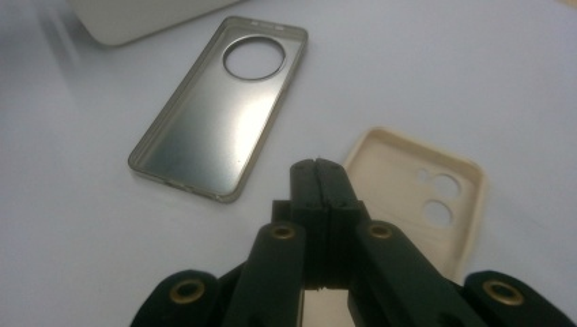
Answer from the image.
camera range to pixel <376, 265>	62 mm.
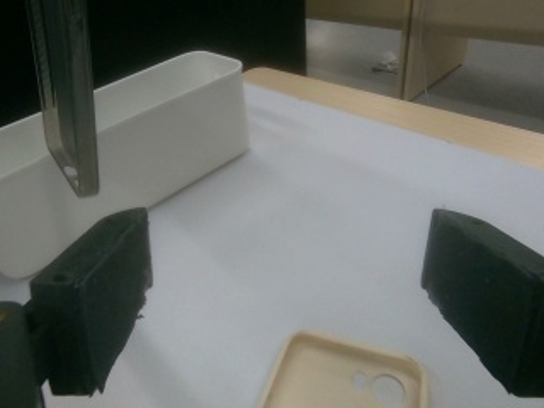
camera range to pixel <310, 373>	218 mm.
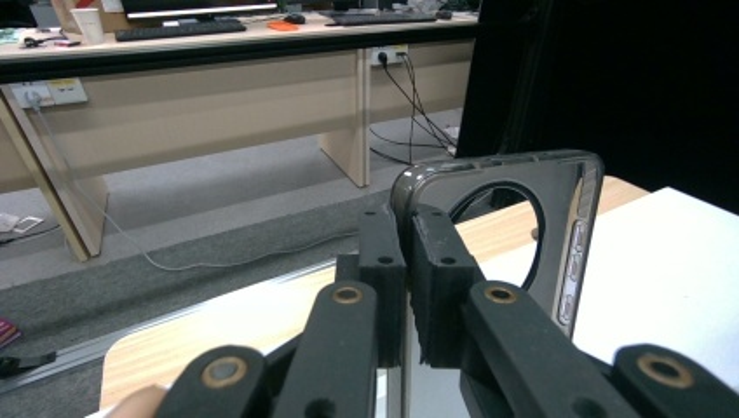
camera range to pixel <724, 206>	958 mm.
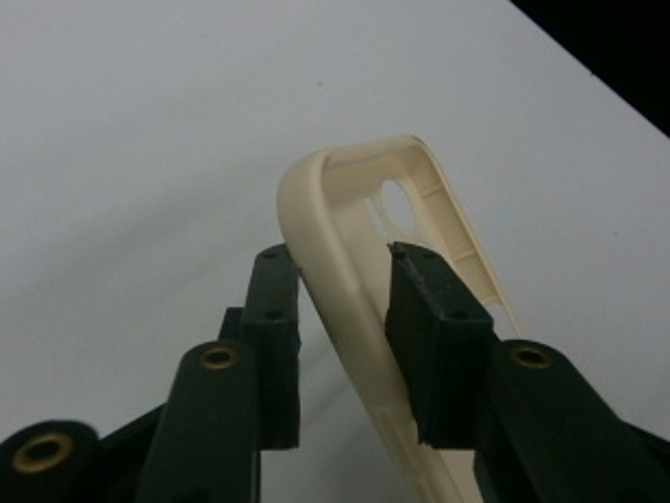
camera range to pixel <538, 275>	281 mm.
